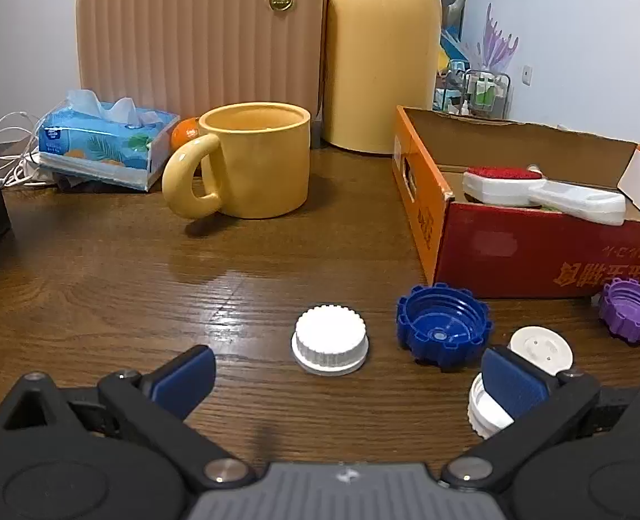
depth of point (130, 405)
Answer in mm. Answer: Depth: 81 mm.
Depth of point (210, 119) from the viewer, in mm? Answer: Around 349 mm.
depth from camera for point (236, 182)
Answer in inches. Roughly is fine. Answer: The depth is 13 in.
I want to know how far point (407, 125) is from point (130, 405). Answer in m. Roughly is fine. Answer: Best guess: 0.33 m.
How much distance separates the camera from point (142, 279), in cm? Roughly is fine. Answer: About 28 cm.
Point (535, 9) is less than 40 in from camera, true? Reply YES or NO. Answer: NO
